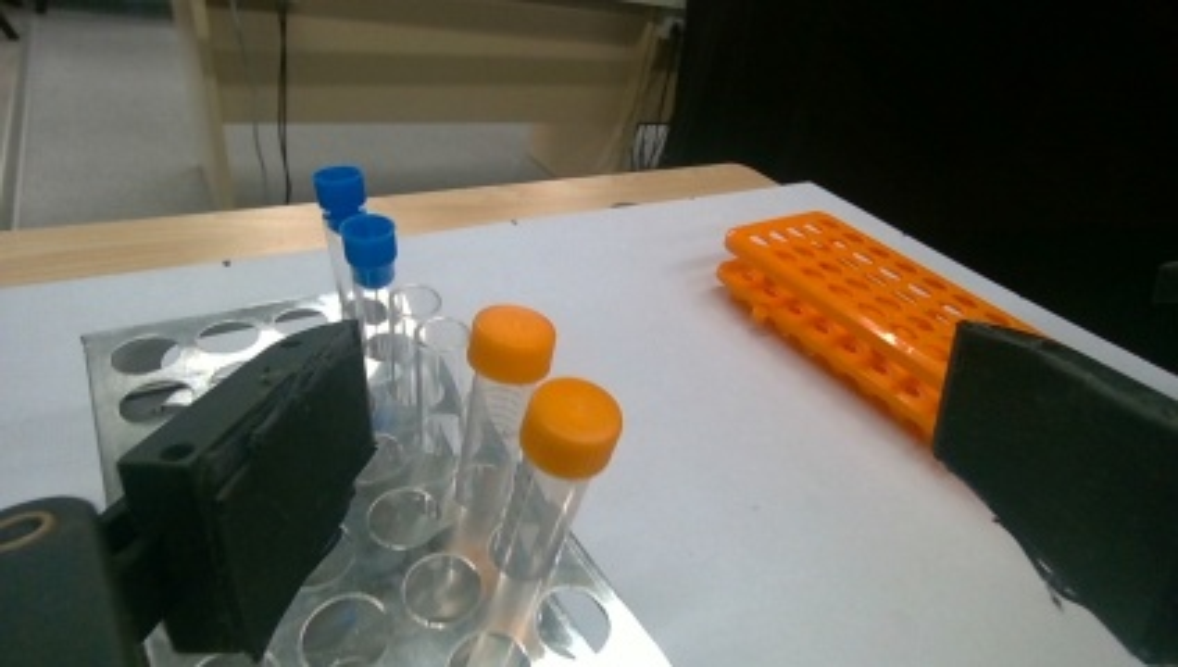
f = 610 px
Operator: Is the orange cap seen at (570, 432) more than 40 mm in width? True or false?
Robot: False.
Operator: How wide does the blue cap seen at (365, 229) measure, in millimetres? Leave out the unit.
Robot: 14
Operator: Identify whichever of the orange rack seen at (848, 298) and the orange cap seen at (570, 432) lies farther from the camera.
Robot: orange rack
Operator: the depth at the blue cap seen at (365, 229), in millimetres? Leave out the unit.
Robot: 181
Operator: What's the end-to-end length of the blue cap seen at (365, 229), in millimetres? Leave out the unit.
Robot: 23
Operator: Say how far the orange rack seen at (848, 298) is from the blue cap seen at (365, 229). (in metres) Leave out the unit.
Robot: 0.30
